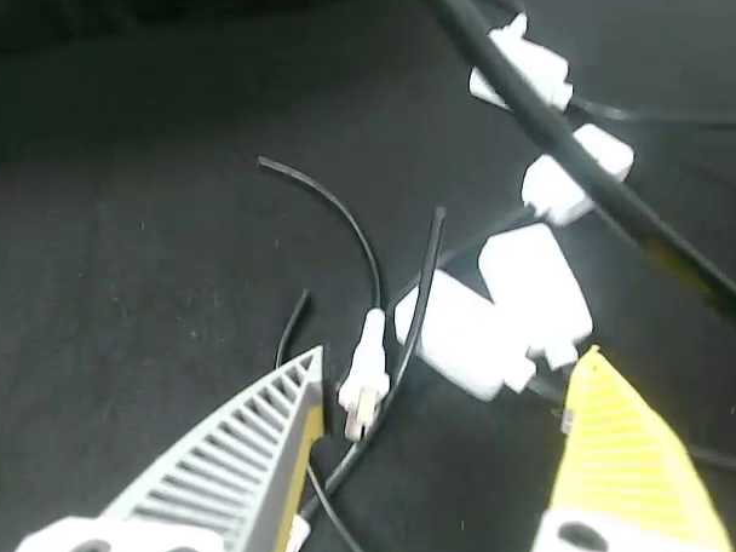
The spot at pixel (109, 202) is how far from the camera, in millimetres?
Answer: 291 millimetres.
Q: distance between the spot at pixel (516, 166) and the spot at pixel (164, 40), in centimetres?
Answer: 25.8 centimetres.
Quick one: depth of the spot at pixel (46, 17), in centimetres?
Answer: 36.3 centimetres.
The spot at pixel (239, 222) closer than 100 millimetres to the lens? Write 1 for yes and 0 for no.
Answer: 0
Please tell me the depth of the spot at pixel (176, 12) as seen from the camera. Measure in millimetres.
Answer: 385 millimetres.
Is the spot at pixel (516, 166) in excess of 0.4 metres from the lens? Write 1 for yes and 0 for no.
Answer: 0
